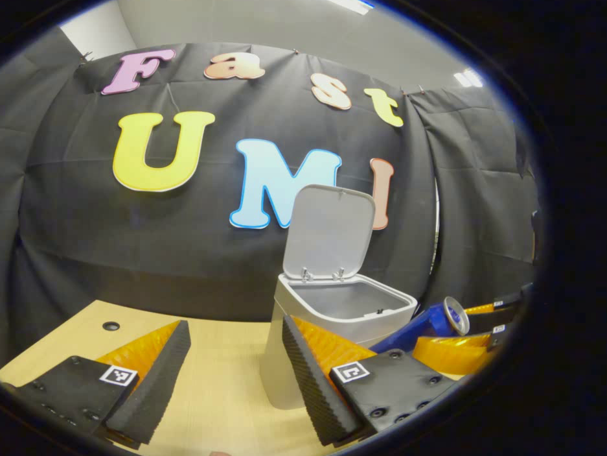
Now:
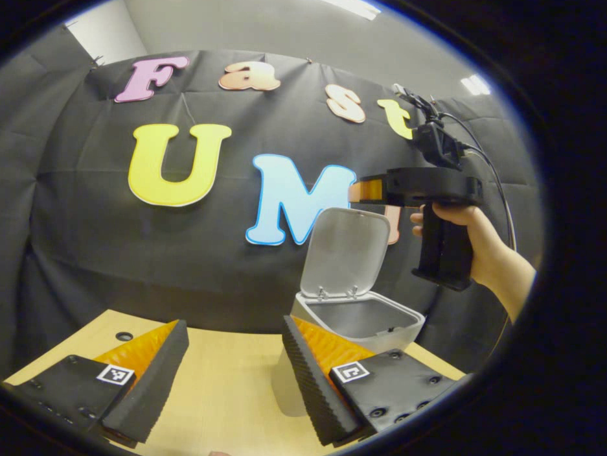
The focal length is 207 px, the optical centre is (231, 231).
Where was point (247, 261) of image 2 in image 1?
[232, 246]
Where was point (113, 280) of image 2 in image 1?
[100, 269]
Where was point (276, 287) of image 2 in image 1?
[261, 270]
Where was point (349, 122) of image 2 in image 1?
[334, 108]
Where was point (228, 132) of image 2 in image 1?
[212, 119]
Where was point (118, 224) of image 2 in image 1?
[103, 212]
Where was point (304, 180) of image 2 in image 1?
[288, 164]
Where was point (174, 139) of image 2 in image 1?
[158, 127]
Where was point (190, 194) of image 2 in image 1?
[174, 179]
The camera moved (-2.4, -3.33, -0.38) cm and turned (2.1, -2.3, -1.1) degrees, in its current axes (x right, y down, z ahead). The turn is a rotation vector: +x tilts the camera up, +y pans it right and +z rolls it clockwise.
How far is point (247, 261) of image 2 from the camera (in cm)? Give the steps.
Same point in image 1: (232, 246)
Lens distortion: small
Without the rotation = (232, 246) rotated by (-2.1, 2.3, 1.1) degrees = (240, 254)
Disparity in x = 240 - 247 = -7 px, too small to triangulate
Estimated depth: about 68.0 cm
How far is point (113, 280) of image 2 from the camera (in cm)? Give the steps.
Same point in image 1: (100, 269)
Lens distortion: too large to triangulate
Estimated depth: about 68.0 cm
